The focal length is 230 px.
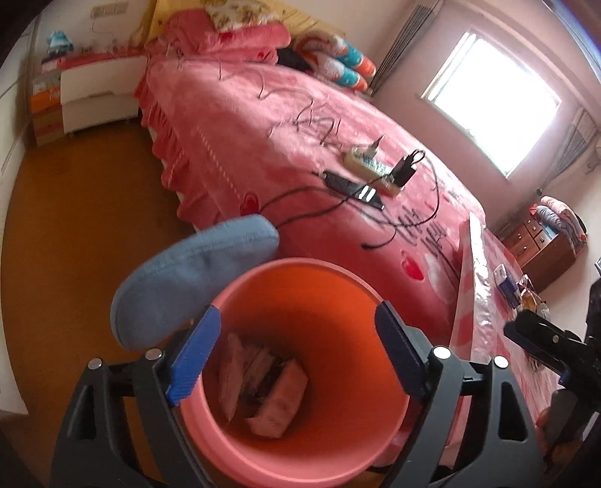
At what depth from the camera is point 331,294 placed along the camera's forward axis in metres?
0.256

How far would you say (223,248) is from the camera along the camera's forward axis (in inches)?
9.67

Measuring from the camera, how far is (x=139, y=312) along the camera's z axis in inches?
7.11

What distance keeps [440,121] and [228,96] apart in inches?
102.68

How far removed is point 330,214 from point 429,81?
288.8 cm

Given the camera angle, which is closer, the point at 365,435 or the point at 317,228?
the point at 365,435

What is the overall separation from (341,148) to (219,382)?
23.81 inches

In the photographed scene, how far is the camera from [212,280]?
0.781ft

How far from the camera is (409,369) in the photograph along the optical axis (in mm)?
71

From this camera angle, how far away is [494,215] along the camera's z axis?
6.290 ft

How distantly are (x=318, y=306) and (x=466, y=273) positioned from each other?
0.881 feet

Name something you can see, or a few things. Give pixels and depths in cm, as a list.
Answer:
- pink bin (301, 267): 22.5 cm

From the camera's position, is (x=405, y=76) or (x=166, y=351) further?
(x=405, y=76)

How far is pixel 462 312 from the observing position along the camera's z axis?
0.253 m

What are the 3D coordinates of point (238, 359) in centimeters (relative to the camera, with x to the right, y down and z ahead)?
(-8.0, 15.7, 28.2)

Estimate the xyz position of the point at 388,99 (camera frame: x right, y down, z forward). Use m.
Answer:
(1.157, -1.845, 2.321)

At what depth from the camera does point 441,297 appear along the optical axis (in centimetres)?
33.2

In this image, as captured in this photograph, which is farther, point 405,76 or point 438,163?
point 405,76
